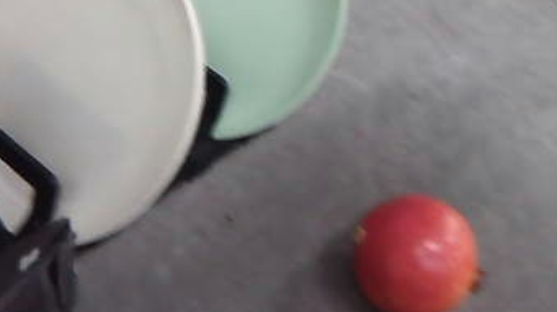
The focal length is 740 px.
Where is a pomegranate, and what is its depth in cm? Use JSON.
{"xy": [417, 254], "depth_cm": 47.0}
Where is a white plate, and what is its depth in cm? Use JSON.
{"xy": [67, 30], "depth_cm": 48.4}
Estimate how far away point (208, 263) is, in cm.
49.6
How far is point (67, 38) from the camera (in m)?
0.484
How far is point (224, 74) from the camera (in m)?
0.584
